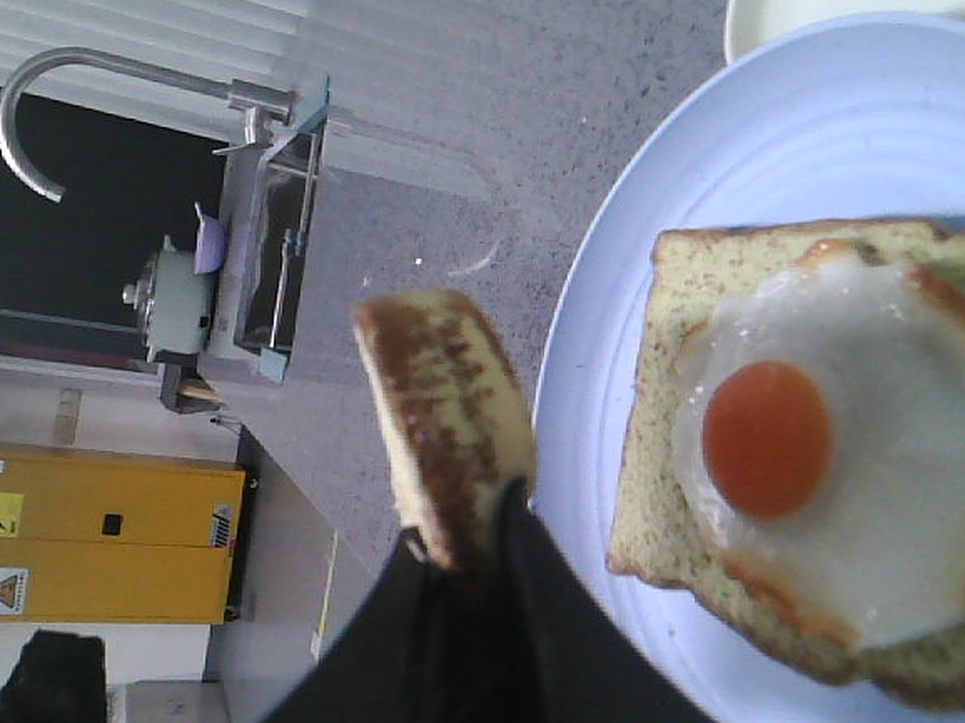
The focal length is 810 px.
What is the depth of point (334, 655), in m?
0.08
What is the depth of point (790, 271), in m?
0.17
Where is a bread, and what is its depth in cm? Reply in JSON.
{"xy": [439, 404], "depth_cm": 10.6}
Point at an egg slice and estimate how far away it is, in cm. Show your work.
Location: (798, 463)
Endpoints: (835, 242), (835, 640)
Size in pixels = 640 - 242 = 398 px
True size ~ 7.6 cm
Distance = focal length * true size / size in pixels = 810 * 7.6 / 398 = 15.5 cm
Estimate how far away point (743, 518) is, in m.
0.17
